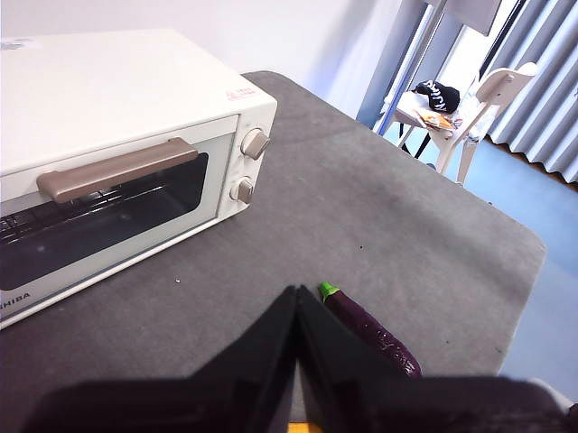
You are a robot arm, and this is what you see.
Operator: How do I get my jaws over to the eggplant @ (x=370, y=328)? Need all three directions. (in cm)
Robot: right: 8.9, down: 22.7, forward: 31.0
Operator: What forward advance puts the fingertips level with the oven @ (x=117, y=153), in cm? Digits only.
Robot: 24.9
Operator: Side offset from my fingertips to the oven @ (x=117, y=153), in cm?
Robot: left: 15.5
